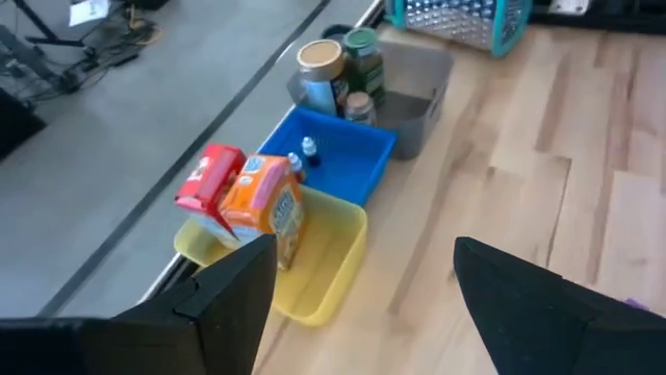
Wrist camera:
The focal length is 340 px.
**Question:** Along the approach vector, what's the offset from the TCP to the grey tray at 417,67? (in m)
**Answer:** 0.408 m forward.

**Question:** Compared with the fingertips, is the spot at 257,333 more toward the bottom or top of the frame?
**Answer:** The spot at 257,333 is closer to the bottom edge than the fingertips.

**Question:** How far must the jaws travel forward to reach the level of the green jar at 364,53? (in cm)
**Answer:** I'd say 37.3 cm.

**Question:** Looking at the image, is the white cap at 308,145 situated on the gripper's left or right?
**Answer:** left

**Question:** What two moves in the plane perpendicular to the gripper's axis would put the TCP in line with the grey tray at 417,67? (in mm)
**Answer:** The alignment correction needed for the grey tray at 417,67 in the tool frame is 103 mm to the right and 57 mm up.

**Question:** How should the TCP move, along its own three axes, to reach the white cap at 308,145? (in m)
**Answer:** The hand-frame displacement from the fingertips to the white cap at 308,145 is 0.047 m to the left, 0.039 m down and 0.336 m forward.

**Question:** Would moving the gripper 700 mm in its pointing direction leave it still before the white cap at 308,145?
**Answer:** nope

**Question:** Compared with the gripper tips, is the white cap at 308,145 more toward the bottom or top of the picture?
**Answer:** The white cap at 308,145 is closer to the top edge than the gripper tips.

